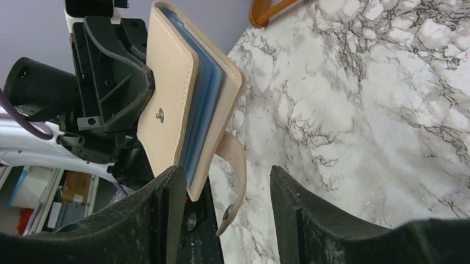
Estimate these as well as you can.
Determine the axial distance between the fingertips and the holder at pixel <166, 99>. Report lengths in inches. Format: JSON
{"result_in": 1.6}

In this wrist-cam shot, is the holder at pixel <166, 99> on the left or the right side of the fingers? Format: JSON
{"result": "left"}

